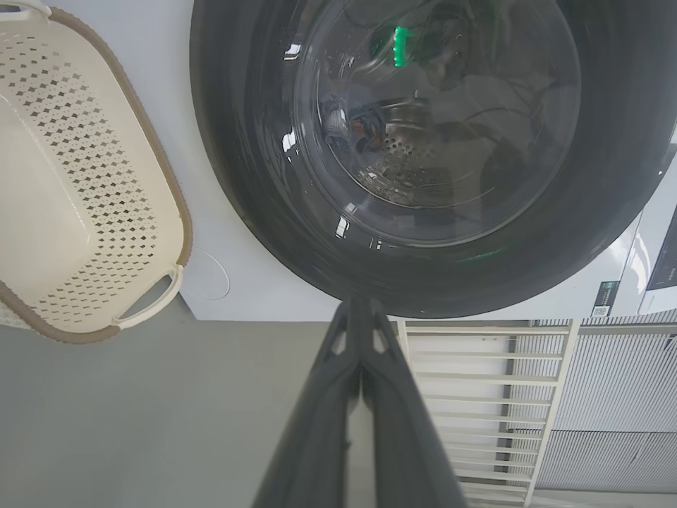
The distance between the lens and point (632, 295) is 0.403 m.
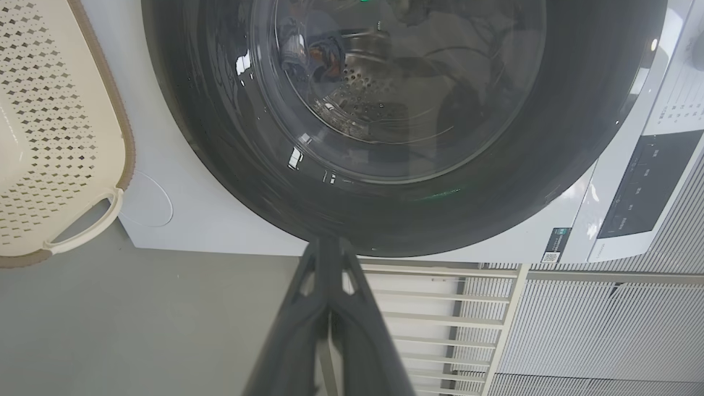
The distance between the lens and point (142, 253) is 0.605 m.
